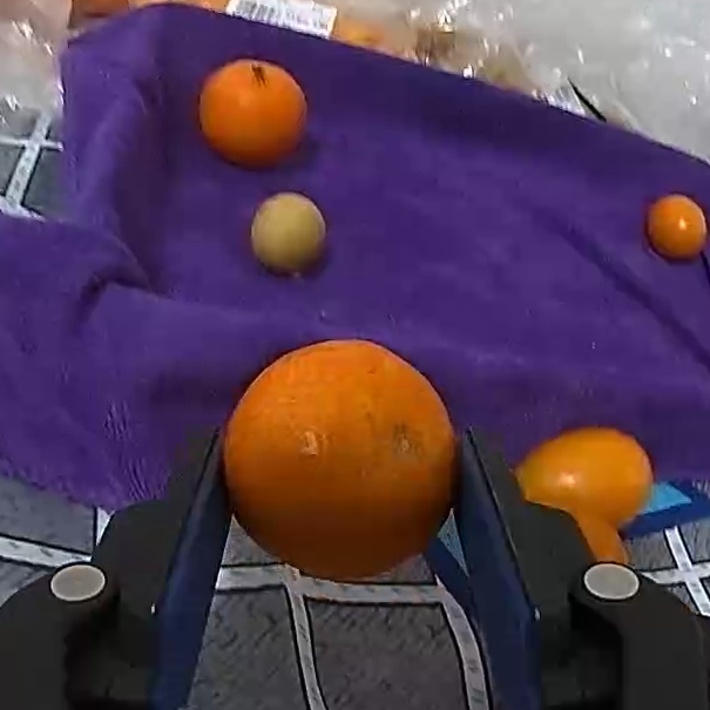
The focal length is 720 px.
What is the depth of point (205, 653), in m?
0.132
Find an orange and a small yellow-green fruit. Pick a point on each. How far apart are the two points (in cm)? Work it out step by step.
Orange: at (337, 440), depth ≈ 10.5 cm
Small yellow-green fruit: at (284, 234), depth ≈ 22.7 cm
Offset in the image plane ≈ 3.9 cm
Depth offset = 22.7 − 10.5 = 12.2 cm
Straight-line distance = √(offset in the image plane² + depth offset²) = √(3.9² + 12.2²) = 12.8 cm
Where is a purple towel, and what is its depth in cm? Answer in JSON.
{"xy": [486, 244], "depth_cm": 29.6}
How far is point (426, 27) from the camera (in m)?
0.427
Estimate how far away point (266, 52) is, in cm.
32.2
